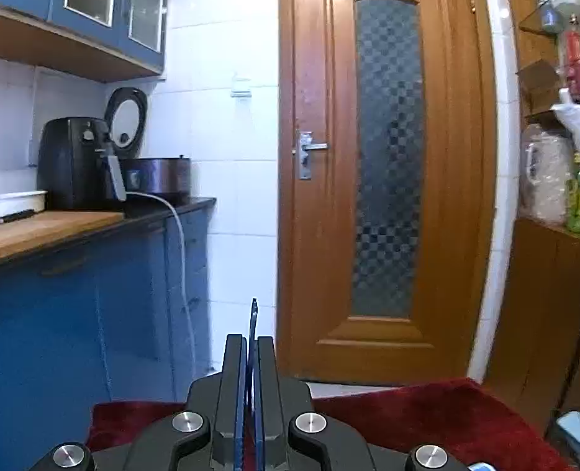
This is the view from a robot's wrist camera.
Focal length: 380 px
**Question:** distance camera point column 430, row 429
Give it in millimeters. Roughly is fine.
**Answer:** 443 millimeters.

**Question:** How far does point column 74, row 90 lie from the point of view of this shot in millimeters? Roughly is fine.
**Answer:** 1272 millimeters.

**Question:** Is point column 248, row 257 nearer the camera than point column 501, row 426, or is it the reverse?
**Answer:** Point column 501, row 426.

